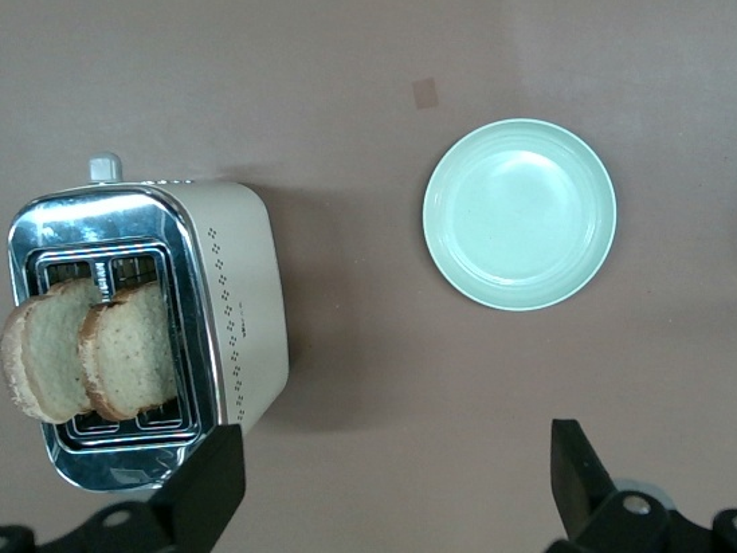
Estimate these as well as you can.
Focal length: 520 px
The off-center distance of the mint-green plate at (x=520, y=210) from the gripper centerline is 4 inches right.
Only counting the approach direction, the bread slice at (x=43, y=371) is forward of the fingertip plane by 8 inches.
From the lens, the mint-green plate is about 22 inches away.
To center on the bread slice at (x=43, y=371), the arm must translate left.
Looking through the wrist camera, the vertical separation between the gripper's forward line and the mint-green plate is 2 inches up.
